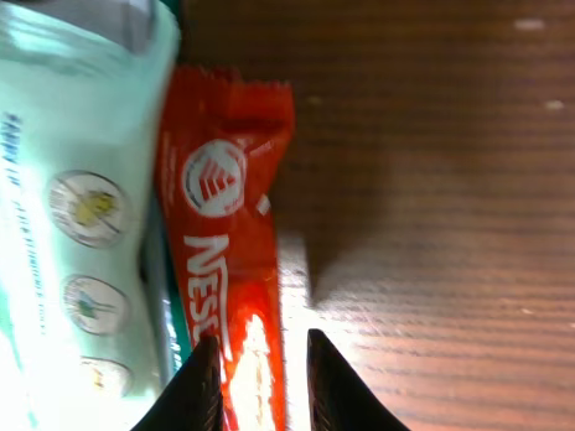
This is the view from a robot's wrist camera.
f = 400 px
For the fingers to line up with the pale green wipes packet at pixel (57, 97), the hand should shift 0.04 meters to the left.
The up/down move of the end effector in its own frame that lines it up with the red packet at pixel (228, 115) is 0.06 meters up.
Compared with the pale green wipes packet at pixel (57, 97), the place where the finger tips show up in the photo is lower.
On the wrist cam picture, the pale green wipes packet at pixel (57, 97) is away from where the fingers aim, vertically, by 0.06 meters up.
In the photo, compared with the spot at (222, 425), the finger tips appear higher.
